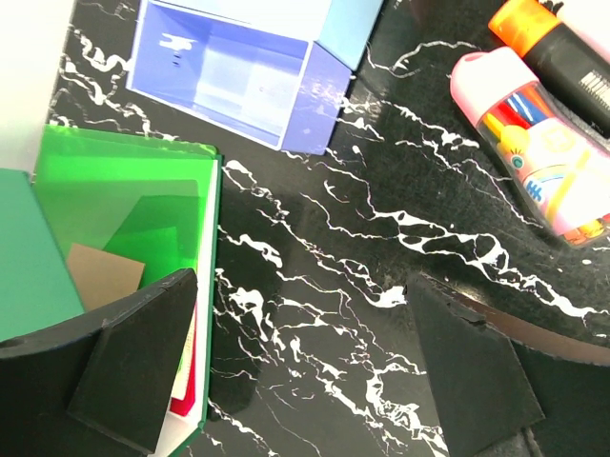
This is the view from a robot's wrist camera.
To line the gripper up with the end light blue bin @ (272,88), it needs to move 30 mm left.
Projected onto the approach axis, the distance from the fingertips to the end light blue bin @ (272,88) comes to 231 mm.
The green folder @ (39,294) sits 231 mm from the camera.
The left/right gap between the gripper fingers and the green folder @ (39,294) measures 166 mm left.
